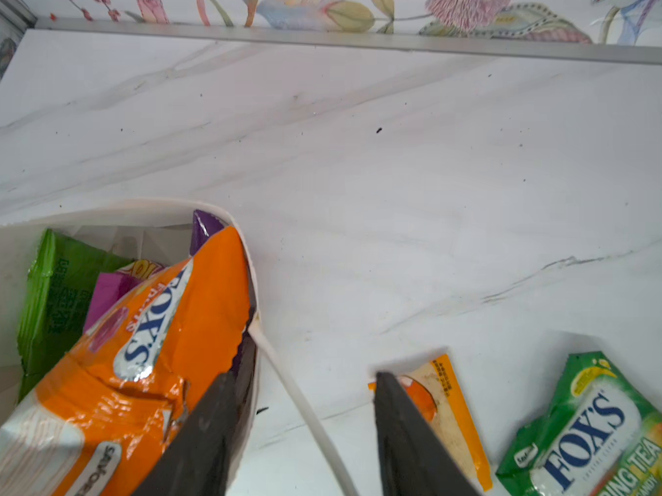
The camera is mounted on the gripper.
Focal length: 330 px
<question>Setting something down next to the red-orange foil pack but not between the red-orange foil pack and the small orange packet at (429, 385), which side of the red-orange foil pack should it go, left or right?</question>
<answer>left</answer>
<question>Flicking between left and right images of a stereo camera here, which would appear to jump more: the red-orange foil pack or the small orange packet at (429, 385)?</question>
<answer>the red-orange foil pack</answer>
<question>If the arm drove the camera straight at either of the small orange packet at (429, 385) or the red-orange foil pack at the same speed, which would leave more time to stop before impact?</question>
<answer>the small orange packet</answer>
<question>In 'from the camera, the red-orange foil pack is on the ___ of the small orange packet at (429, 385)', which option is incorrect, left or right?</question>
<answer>right</answer>
